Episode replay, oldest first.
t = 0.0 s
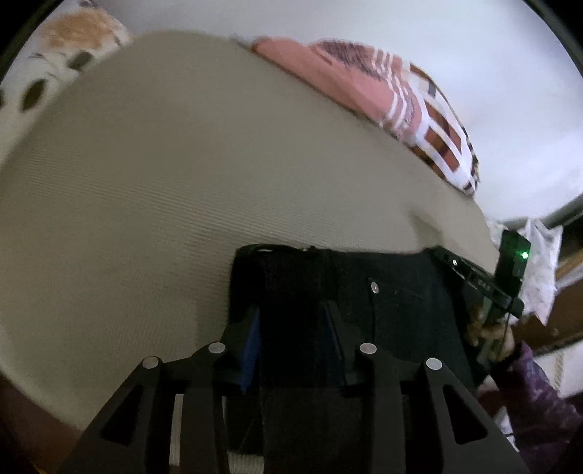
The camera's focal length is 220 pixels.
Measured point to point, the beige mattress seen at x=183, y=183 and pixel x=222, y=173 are four centimetres apart.
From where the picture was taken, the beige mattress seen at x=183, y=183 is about seventeen centimetres away.
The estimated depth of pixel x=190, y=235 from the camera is sixteen centimetres.
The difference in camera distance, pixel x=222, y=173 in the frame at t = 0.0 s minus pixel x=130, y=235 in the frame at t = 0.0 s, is five centimetres.
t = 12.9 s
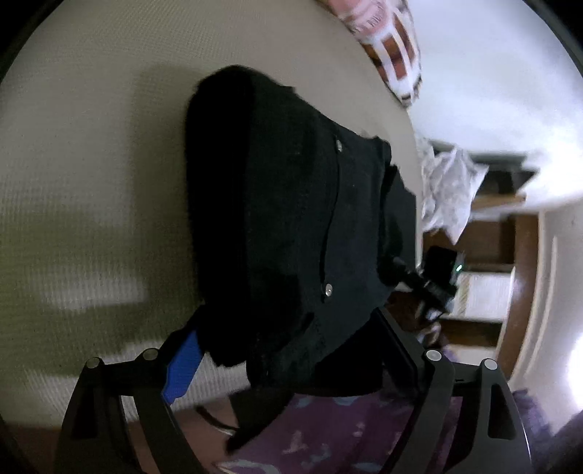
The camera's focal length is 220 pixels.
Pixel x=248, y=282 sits ten centimetres from the camera.
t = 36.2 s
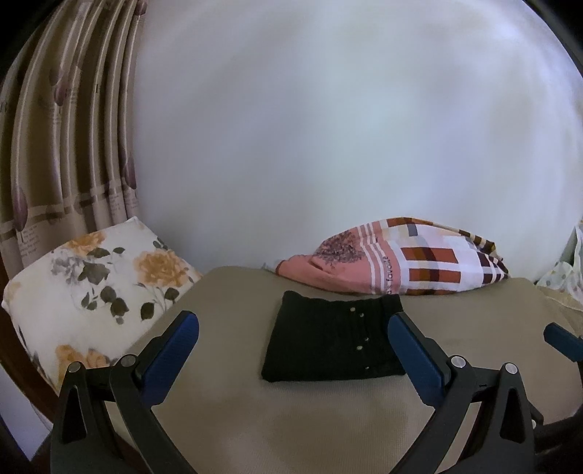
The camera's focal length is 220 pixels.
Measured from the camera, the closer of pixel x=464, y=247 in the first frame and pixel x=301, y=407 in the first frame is pixel x=301, y=407 in the first frame.
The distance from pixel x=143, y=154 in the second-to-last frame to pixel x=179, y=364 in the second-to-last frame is ten centimetres.
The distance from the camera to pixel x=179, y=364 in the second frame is seven centimetres.
